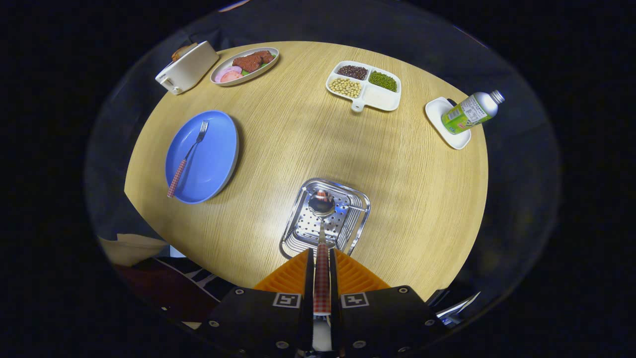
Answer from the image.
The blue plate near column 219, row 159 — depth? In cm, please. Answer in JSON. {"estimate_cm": 25.6}
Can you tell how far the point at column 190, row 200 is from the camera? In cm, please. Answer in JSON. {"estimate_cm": 23.6}
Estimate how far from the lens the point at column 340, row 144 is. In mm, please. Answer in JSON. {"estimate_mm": 272}
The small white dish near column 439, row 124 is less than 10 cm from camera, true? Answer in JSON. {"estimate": false}
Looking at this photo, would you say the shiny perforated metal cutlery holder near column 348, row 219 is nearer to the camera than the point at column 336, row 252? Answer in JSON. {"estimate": false}
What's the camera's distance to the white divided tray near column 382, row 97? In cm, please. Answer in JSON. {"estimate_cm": 26.5}
